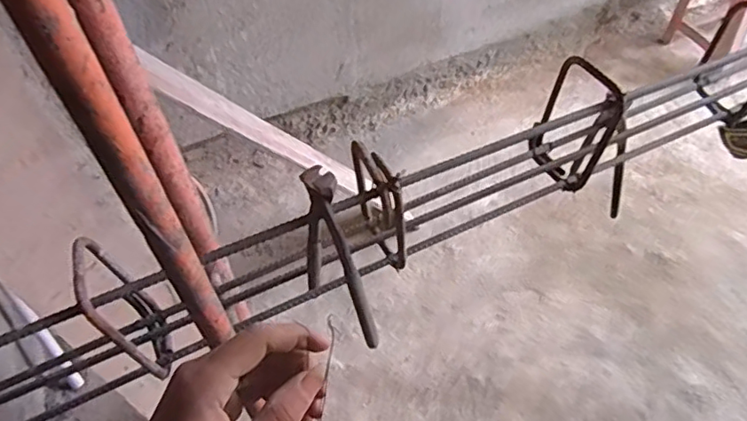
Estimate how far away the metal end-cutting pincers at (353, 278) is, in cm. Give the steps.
Edges: (318, 165), (369, 348)
True size ~ 18.7 cm
Size in the image = sqrt((369 - 318)**2 + (348 - 165)**2) = 190 px
Focal length ~ 580 px
Distance from the camera = focal length * true size / size in the image = 580 * 18.7 / 190 = 57.1 cm
